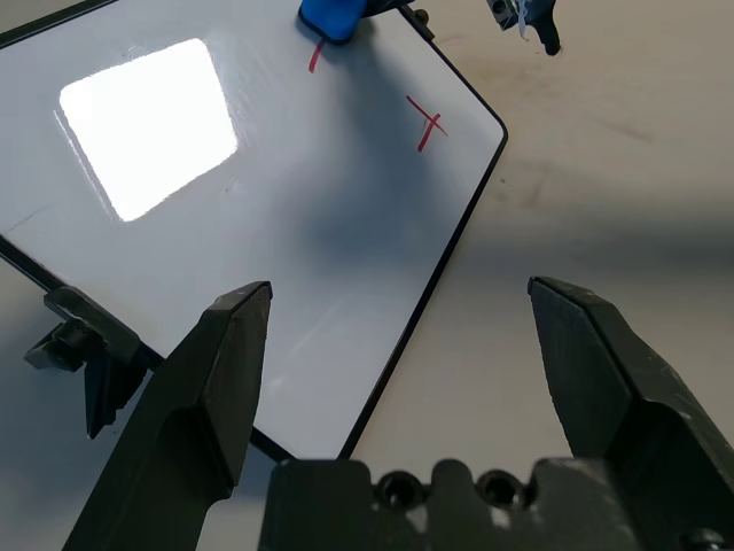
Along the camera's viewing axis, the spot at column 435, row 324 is 242 mm out.
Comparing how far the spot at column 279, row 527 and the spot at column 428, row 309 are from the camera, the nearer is the spot at column 279, row 527.
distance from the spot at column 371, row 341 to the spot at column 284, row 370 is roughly 47 mm
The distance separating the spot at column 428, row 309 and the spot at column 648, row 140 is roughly 238 mm.
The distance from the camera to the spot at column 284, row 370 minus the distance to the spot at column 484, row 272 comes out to -67 mm.
